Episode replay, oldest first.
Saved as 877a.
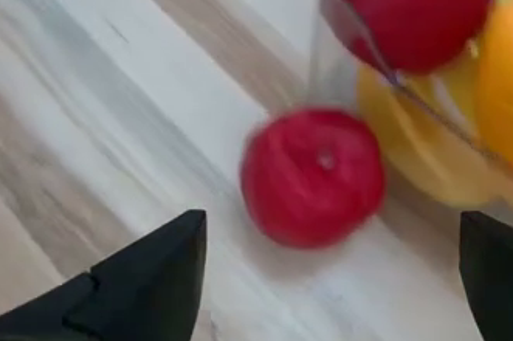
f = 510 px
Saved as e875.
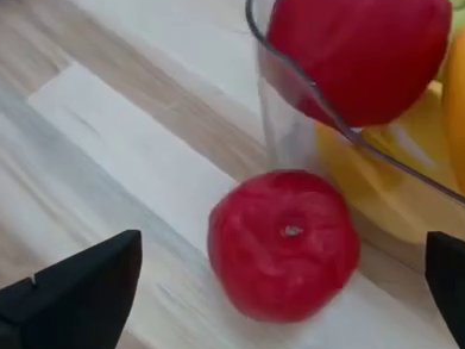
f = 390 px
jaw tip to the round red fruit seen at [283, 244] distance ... 4 centimetres.
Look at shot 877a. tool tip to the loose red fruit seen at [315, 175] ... 10 centimetres.
